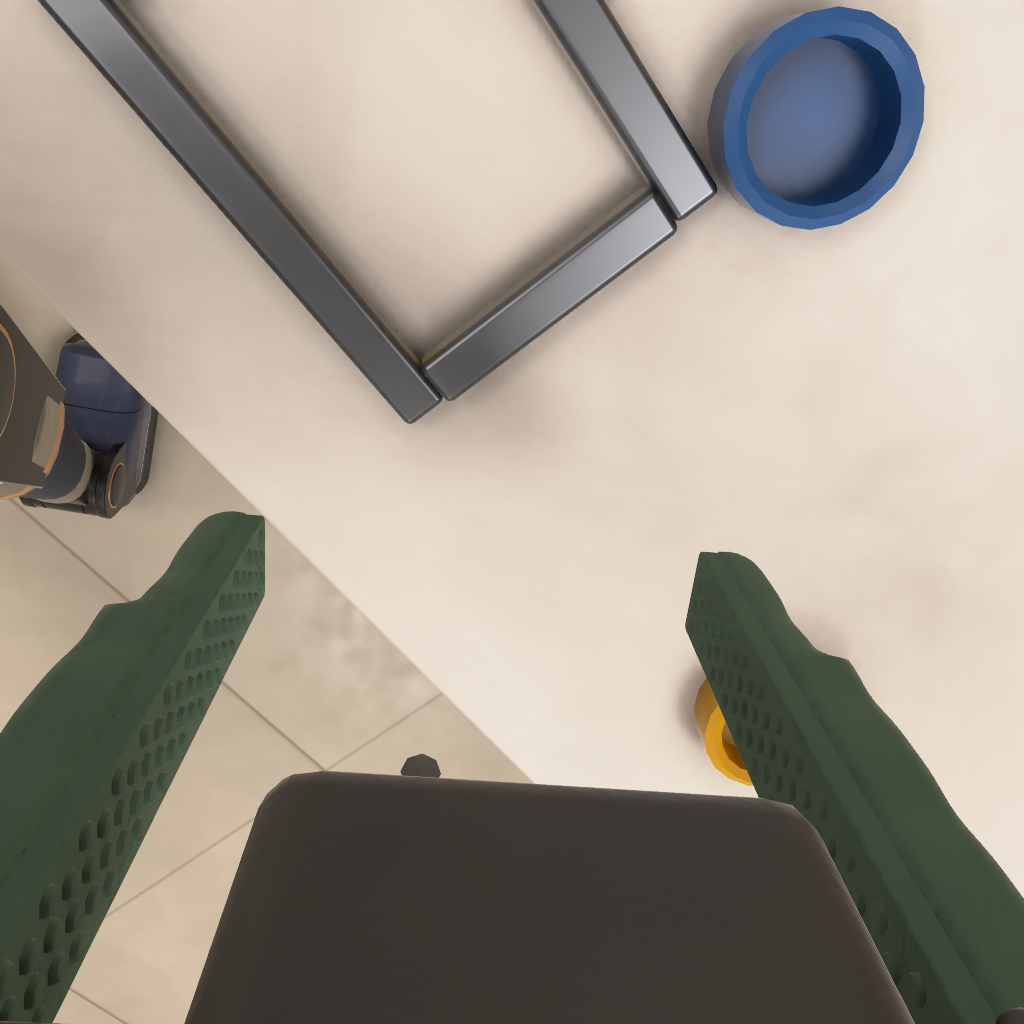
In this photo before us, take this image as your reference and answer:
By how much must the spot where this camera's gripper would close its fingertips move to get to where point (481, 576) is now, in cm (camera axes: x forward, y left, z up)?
(8.0, 0.3, -0.7)

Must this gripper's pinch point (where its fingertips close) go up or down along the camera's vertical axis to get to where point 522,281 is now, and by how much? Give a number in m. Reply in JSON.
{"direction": "up", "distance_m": 0.066}

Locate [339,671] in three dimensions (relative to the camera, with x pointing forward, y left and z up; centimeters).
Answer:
(116.2, 22.7, -21.0)

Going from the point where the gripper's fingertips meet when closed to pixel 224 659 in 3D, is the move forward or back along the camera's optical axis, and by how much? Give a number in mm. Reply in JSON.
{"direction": "back", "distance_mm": 30}

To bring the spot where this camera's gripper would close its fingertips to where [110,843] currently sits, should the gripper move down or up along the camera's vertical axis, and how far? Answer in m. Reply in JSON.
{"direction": "down", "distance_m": 0.024}

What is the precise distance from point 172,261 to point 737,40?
137 millimetres

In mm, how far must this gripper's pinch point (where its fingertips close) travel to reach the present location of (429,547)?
77

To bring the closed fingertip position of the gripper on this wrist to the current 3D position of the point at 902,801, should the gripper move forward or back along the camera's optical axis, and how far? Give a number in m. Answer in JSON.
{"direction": "back", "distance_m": 0.066}

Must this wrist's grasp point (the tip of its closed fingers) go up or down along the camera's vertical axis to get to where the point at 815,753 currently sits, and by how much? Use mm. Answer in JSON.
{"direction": "down", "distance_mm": 19}

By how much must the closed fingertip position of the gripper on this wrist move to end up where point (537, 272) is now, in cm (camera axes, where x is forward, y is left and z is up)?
(3.8, -1.2, 6.8)

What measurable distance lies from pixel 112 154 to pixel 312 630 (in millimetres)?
979

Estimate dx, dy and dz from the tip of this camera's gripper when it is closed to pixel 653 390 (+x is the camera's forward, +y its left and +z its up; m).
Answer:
(0.060, -0.042, 0.043)

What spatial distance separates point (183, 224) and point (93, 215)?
0.065ft

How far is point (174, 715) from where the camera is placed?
0.114m

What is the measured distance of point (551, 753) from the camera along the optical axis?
0.278 meters

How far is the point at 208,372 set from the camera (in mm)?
218

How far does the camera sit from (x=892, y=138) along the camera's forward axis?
0.636 ft

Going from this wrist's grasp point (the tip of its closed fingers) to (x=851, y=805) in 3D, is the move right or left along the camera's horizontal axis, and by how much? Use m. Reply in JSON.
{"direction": "right", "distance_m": 0.045}

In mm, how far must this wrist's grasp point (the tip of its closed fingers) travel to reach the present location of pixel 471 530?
74

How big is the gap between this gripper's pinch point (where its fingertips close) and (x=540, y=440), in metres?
0.072
